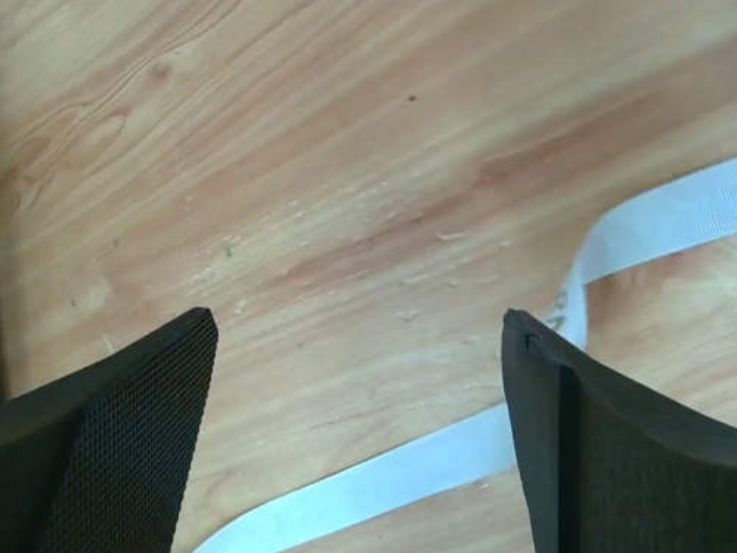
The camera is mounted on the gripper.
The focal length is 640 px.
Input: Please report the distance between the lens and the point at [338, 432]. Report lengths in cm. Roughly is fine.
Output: 28
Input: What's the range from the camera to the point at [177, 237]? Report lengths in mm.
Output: 300
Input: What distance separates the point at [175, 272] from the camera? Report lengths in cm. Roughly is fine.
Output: 30
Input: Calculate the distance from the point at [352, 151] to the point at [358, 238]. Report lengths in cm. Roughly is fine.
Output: 4
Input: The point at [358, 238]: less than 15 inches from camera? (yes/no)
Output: yes
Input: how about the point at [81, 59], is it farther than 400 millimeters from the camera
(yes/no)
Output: no
